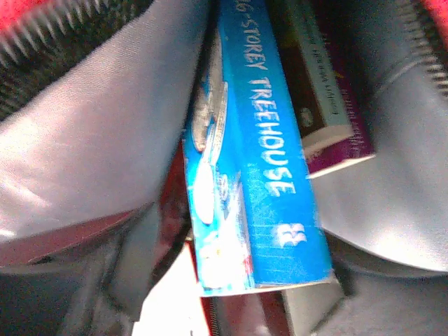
Operator: Of the purple book at <334, 155> or the blue book at <259, 175>, which would a right-moving sweep hit last?
A. the purple book
B. the blue book
Robot: A
Operator: To extend this photo's scene beyond the purple book at <334, 155>, continuing away from the gripper, should I add canvas on the right or left edge?
A. right
B. left
Robot: A
